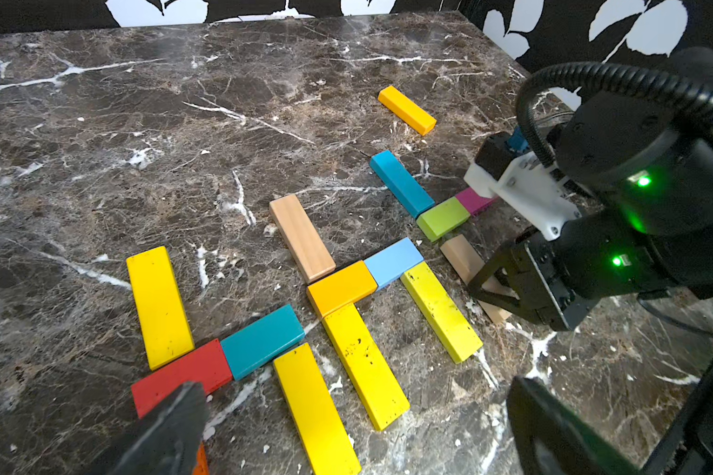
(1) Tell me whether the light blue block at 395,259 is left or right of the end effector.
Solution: Hmm, right.
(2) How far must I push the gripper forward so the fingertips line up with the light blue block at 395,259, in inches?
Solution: The light blue block at 395,259: 7.9 in.
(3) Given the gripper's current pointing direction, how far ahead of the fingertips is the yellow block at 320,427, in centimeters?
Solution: Roughly 7.4 cm ahead of the tips.
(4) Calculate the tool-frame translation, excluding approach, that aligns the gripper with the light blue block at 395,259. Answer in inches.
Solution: It's 1.7 in right and 3.6 in down.
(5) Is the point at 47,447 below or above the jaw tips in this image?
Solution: The point at 47,447 appears below the jaw tips in the image.
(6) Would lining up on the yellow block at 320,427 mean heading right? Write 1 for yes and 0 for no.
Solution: 0
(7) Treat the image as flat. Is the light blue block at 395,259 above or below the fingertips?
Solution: The light blue block at 395,259 appears above the fingertips in the image.
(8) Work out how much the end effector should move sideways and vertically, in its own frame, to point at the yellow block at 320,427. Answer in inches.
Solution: Shift 0.9 in left and 5.6 in down.
